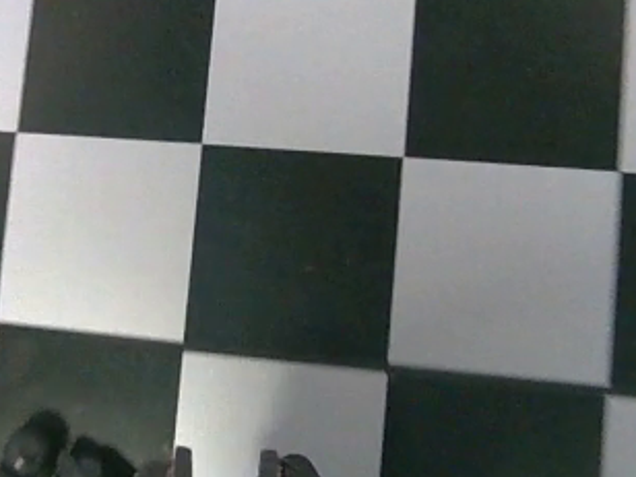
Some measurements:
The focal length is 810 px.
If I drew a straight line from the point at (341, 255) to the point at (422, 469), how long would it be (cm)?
3.4 cm
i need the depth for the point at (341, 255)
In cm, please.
12.6 cm
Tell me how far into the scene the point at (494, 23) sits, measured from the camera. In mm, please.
128 mm
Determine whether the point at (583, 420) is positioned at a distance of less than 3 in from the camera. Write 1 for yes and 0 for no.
0
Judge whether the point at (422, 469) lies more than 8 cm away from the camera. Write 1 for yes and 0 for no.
1
